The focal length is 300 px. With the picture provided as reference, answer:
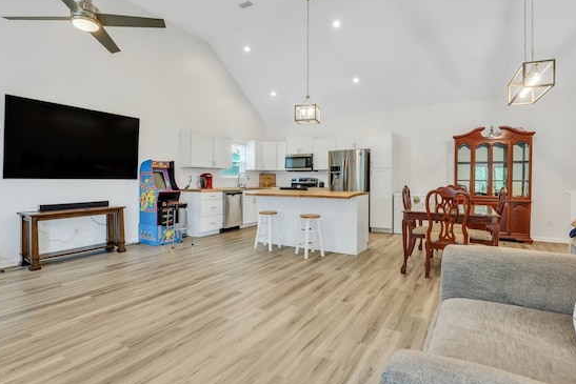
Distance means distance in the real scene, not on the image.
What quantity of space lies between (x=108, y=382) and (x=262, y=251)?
3073 millimetres

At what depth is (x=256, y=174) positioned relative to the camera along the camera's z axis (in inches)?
323

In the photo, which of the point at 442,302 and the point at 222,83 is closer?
the point at 442,302

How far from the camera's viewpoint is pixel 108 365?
1.87m

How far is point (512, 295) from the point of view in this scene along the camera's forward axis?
1721 mm

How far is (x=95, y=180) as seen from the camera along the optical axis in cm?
463

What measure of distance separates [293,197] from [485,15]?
4050 millimetres

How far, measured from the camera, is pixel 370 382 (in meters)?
1.78

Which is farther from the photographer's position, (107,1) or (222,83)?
(222,83)

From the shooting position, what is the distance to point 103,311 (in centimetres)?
259

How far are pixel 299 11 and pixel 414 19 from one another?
1.93 metres

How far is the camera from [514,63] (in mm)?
5385

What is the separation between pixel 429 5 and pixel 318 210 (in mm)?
3623

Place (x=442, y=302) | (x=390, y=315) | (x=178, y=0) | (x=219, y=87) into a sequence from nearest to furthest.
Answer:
(x=442, y=302) → (x=390, y=315) → (x=178, y=0) → (x=219, y=87)

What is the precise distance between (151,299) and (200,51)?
17.7 feet

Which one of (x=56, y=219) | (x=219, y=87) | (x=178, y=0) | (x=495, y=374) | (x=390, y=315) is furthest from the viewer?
(x=219, y=87)

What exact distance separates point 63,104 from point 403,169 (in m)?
6.45

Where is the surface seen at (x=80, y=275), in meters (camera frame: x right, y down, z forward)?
(-2.51, 1.00, 3.53)

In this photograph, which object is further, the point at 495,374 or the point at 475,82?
the point at 475,82

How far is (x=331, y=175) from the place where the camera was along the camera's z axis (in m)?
6.95

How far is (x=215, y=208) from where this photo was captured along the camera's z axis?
6092 mm

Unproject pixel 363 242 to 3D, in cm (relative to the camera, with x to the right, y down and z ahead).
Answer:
(119, 80, 483)

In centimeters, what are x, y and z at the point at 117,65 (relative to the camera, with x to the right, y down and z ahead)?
(-285, -210, 481)
